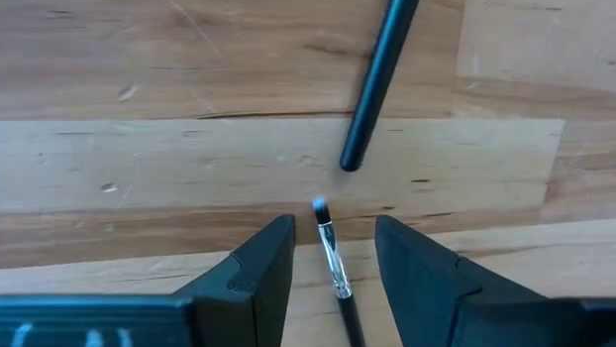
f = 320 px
Tell me how far it is between the surface at (121, 44) and the surface at (355, 334).
A. 0.08 m B. 0.12 m
B
Length of the straight line joining the surface at (215, 68) and the surface at (325, 48)?
0.03 m
I'm trying to figure out how much farther back the surface at (208, 145) is than the surface at (463, 314). Any idea?
A. 0.03 m B. 0.11 m C. 0.06 m
A
Which has the larger depth value, the surface at (215, 68) or the surface at (482, 138)?
A. the surface at (482, 138) B. the surface at (215, 68)
A
